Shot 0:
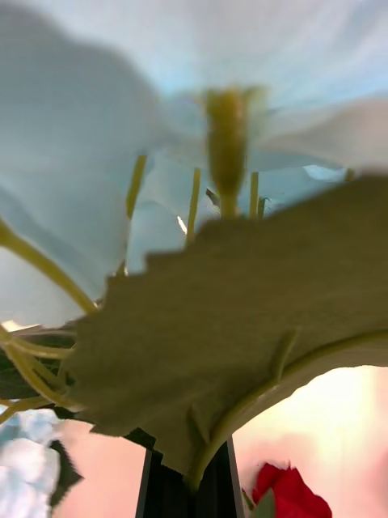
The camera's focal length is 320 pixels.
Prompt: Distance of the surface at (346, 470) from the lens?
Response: 40.3 centimeters

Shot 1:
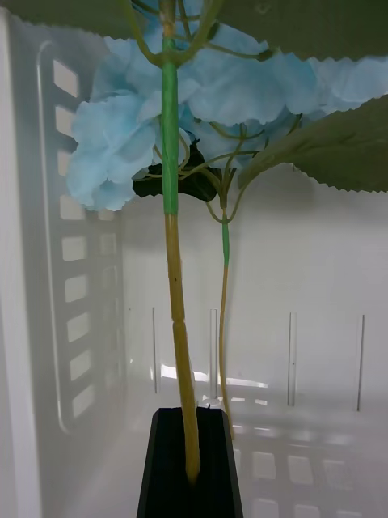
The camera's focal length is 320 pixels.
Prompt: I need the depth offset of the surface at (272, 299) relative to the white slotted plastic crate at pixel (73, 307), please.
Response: 4.2 centimeters

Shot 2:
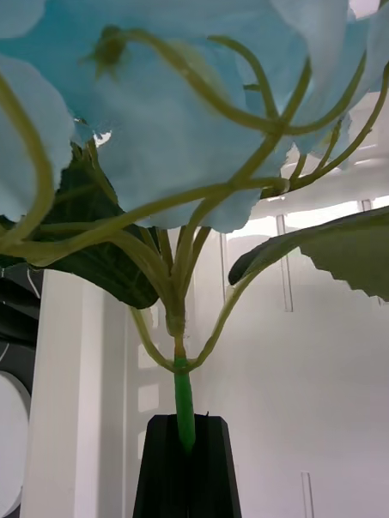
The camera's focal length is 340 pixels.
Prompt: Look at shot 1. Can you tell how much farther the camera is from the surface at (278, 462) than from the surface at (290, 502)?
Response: 3.3 centimeters

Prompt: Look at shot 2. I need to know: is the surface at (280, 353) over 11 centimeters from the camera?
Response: yes

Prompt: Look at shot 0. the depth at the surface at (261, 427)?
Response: 37.3 centimeters

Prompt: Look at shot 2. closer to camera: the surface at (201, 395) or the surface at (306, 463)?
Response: the surface at (306, 463)

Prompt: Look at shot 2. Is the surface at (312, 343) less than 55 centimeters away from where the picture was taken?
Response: yes

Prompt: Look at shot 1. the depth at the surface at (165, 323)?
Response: 26.1 centimeters

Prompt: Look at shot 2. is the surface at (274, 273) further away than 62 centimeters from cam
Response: no

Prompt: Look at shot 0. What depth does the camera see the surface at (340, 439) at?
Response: 40.7 centimeters

